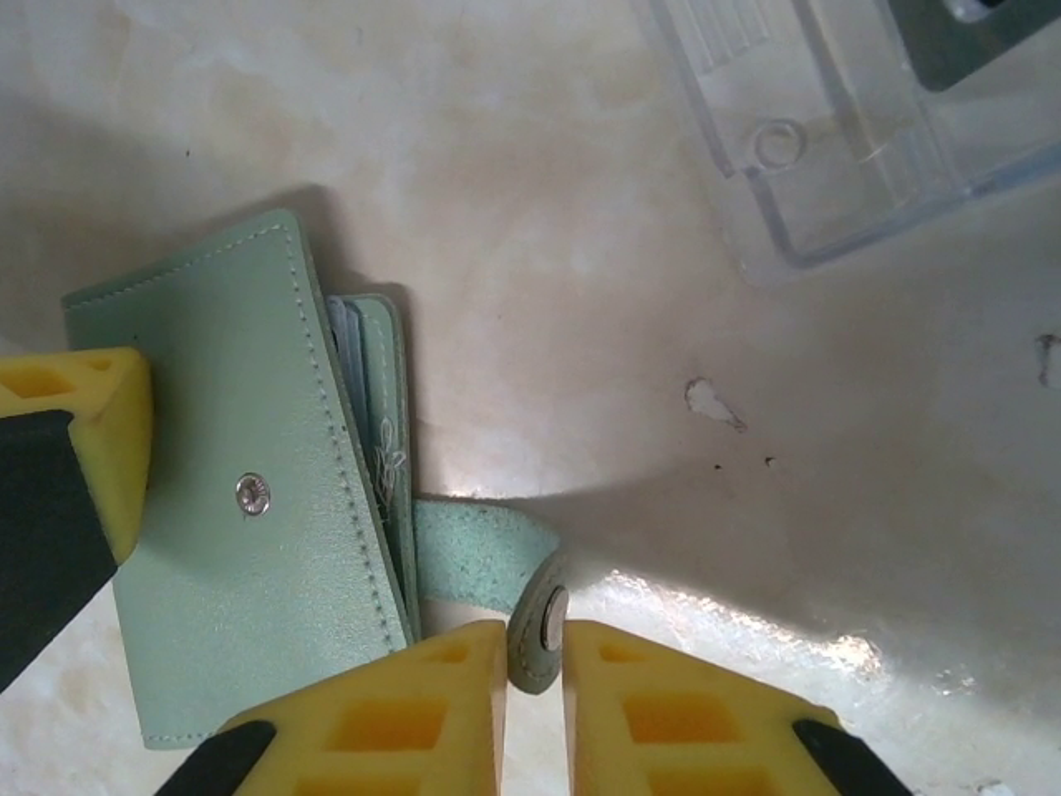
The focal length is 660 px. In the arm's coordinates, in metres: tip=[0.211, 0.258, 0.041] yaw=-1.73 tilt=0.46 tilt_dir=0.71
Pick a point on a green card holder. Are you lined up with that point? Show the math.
Green card holder: pixel (251, 499)
Where the gripper would land: (595, 565)
Error right in the picture: about -0.067 m
Error up in the picture: about 0.009 m
Picture right, in the arm's axes = (cos(yaw), sin(yaw)) = (cos(-1.73), sin(-1.73)) = (-0.159, -0.987)
Picture up, in the arm's axes = (-sin(yaw), cos(yaw)) = (0.987, -0.159)
Move = error right * picture right + error up * picture up = -0.067 * (-0.159, -0.987) + 0.009 * (0.987, -0.159) = (0.020, 0.065) m
New position = tip + move = (0.211, 0.258) + (0.020, 0.065) = (0.231, 0.323) m
Distance to move = sqrt(0.020^2 + 0.065^2) = 0.068 m
Lined up (within 0.02 m)? 0.068 >= 0.02, so no
